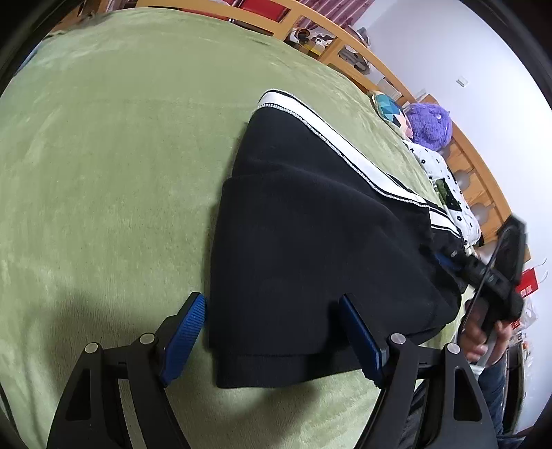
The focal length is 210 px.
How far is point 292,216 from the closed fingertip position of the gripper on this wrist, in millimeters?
56

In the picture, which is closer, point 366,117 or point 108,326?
point 108,326

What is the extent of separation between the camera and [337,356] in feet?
0.415

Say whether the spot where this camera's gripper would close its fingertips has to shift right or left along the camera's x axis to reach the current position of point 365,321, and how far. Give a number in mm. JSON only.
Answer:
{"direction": "right", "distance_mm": 42}

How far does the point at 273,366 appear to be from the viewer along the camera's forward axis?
110 mm

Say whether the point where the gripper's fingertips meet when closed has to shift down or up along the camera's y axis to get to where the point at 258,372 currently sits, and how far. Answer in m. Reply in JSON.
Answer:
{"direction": "down", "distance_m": 0.041}

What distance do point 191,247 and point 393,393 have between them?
12.8 cm

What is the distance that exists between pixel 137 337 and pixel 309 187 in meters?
0.152

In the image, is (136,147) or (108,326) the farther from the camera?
(136,147)

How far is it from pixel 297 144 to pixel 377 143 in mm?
472

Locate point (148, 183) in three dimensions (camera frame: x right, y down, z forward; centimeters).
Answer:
(-8.8, -4.1, 12.9)

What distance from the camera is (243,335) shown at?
10.7 cm

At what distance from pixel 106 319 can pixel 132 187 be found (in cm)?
8.9

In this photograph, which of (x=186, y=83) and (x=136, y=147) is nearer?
(x=136, y=147)

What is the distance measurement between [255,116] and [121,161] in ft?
0.425

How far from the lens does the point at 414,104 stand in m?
0.946

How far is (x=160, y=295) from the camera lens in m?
0.104

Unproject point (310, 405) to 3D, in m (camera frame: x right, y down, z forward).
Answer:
(0.026, 0.116, 0.114)

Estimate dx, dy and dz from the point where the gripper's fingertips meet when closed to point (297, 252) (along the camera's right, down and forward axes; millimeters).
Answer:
(17, -27, 10)

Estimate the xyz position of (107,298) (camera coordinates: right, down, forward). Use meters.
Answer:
(-0.089, 0.031, 0.086)

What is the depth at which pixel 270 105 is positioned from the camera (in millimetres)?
186

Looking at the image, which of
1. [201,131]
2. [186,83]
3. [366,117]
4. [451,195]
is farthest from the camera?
[451,195]

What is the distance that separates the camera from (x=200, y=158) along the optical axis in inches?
6.38

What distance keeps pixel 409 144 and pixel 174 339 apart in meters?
1.283

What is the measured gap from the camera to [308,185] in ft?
0.511

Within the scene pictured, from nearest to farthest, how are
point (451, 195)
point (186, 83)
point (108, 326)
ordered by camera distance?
point (108, 326) < point (186, 83) < point (451, 195)

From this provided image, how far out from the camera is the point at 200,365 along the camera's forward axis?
97 millimetres
